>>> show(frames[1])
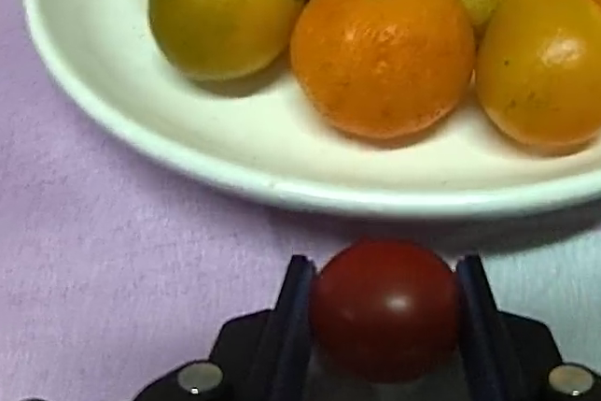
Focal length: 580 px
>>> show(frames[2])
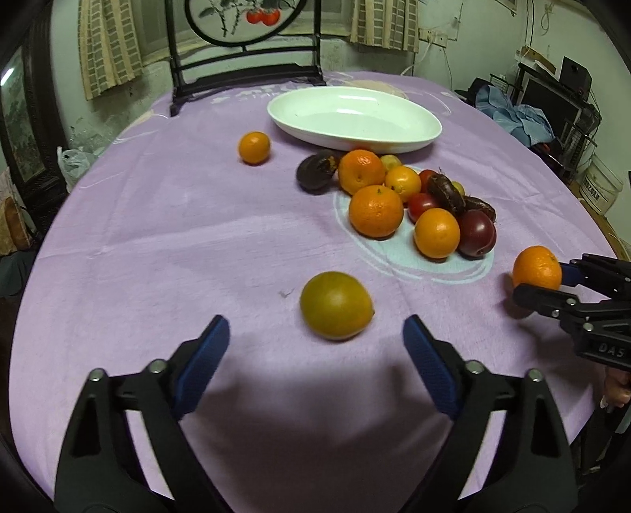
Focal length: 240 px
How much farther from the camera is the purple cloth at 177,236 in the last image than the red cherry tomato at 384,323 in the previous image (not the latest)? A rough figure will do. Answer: 0.09 meters
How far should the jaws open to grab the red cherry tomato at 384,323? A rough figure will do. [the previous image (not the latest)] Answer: 0.03 meters
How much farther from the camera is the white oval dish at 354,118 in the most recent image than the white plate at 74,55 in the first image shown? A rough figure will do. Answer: 0.21 meters
